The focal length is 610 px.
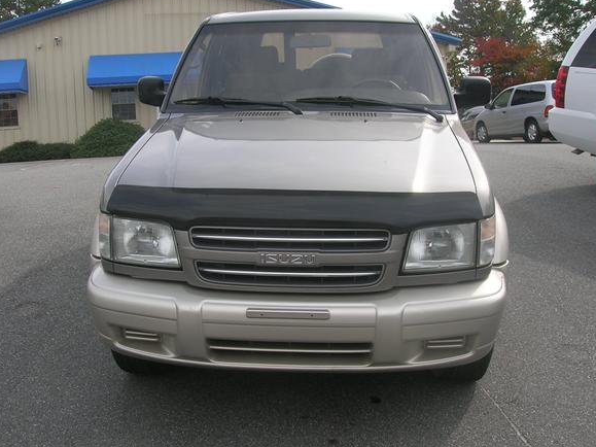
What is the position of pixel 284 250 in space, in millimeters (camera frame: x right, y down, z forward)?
(-54, 110, 2464)

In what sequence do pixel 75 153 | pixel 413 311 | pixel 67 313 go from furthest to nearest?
1. pixel 75 153
2. pixel 67 313
3. pixel 413 311

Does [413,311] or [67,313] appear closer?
[413,311]

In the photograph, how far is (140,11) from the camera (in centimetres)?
2023

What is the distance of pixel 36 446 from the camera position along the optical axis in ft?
8.58

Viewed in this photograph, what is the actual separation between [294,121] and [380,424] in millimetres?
1581

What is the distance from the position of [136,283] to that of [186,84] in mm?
1739

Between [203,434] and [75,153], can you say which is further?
[75,153]

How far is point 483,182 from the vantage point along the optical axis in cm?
266

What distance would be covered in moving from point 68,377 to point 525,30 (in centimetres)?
5237

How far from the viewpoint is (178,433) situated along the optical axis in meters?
2.70

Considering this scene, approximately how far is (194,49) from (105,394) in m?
2.28

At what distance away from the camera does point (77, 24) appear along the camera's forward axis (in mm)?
20335

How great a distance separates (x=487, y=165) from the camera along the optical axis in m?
9.30

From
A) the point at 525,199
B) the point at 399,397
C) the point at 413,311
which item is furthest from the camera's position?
the point at 525,199

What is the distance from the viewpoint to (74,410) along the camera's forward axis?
2.86 m

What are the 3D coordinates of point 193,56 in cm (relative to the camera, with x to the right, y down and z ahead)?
(-69, -111, 404)

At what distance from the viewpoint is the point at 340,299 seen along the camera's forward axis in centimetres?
248

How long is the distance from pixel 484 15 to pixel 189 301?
59.9 meters

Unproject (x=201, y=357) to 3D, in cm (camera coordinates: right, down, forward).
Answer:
(-40, 55, 251)

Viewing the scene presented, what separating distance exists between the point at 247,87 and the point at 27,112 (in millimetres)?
19395

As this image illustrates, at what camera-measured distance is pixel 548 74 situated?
31451 mm

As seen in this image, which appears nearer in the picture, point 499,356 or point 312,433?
point 312,433
